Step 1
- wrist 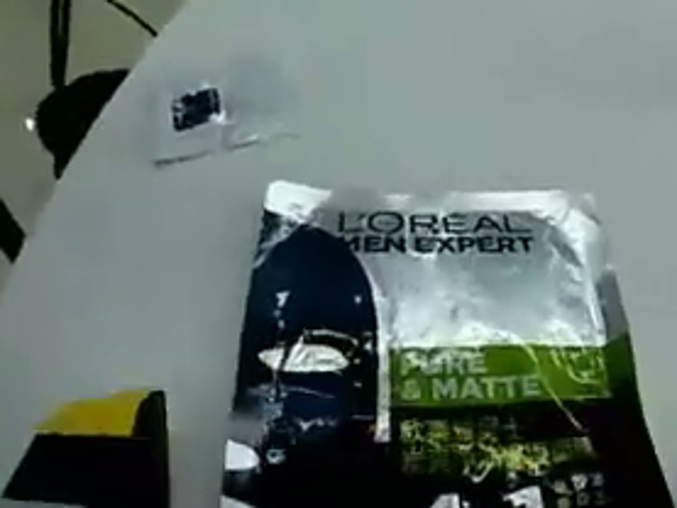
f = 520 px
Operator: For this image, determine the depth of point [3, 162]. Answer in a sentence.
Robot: That's 49.7in.
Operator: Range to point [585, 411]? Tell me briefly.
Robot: 4.5in, roughly.
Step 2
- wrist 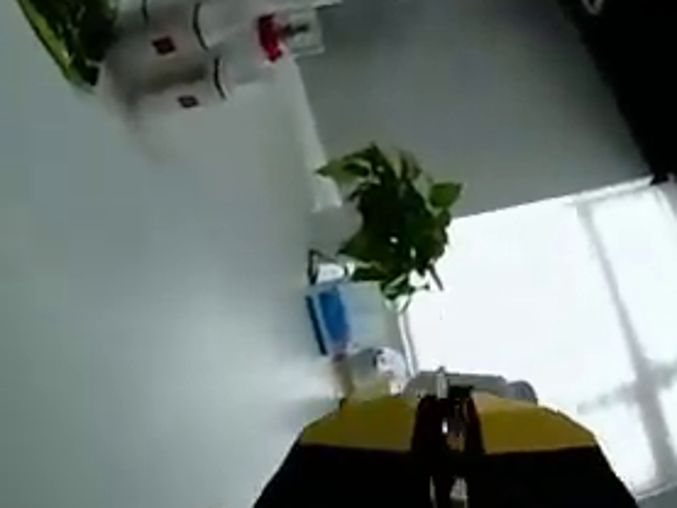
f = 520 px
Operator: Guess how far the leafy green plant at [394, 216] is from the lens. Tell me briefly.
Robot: Looks like 47.4in.
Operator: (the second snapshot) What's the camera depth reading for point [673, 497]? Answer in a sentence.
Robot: I'd say 79.2in.
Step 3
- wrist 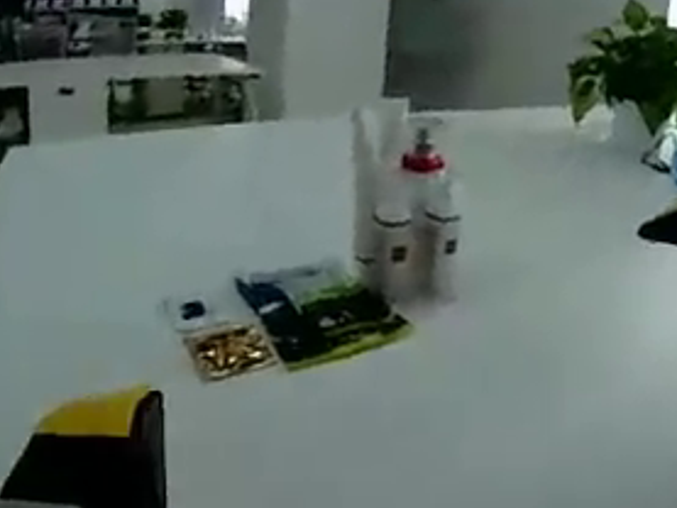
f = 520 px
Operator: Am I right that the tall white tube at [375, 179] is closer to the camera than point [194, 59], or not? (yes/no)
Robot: Yes
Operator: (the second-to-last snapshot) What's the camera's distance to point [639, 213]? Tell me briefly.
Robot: 101.2in from the camera.
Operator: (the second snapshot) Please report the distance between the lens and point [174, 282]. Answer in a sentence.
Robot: Its depth is about 16.9in.
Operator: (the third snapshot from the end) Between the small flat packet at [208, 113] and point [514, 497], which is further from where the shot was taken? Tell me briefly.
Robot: The small flat packet at [208, 113], I'd say.
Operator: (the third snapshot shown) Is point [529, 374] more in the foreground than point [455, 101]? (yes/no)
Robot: Yes
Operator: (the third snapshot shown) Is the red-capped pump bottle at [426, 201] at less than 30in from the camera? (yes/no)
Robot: Yes
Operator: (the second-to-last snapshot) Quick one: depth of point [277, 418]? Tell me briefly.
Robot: Around 25.0in.
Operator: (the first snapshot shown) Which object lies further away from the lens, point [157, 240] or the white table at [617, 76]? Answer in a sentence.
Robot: The white table at [617, 76] lies farther out.
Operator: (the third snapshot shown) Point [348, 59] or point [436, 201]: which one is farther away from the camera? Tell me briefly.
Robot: Point [348, 59].
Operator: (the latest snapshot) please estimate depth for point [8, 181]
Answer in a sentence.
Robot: That's 28.7in.
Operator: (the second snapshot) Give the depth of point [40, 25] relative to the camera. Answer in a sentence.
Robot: I'd estimate 9.9in.
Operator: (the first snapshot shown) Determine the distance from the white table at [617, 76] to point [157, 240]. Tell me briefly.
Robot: Around 8.8in.
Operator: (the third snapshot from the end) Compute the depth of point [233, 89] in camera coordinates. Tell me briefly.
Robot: Looks like 8.5in.
